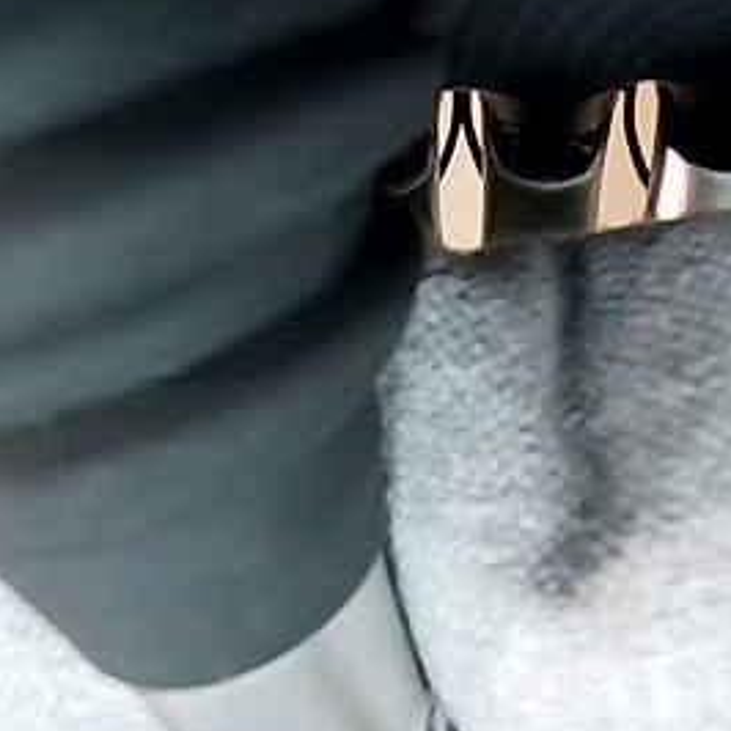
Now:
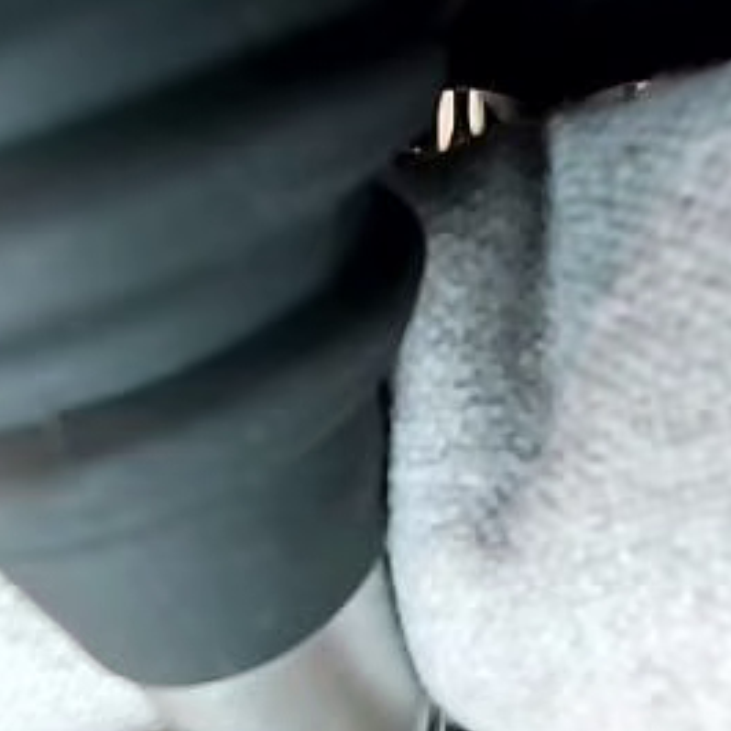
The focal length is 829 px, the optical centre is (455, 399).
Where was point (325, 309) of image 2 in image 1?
on the gripper
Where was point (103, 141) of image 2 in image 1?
on the gripper
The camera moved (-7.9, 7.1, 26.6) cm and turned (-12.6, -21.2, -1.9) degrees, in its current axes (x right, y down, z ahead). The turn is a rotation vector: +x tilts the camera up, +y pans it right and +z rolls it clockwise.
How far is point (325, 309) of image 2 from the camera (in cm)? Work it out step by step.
Same point in image 1: it moves with the camera, so can't triangulate
Estimated depth ~ 6.3 cm
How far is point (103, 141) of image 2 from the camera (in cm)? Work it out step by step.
Same point in image 1: it moves with the camera, so can't triangulate
Estimated depth ~ 4.9 cm
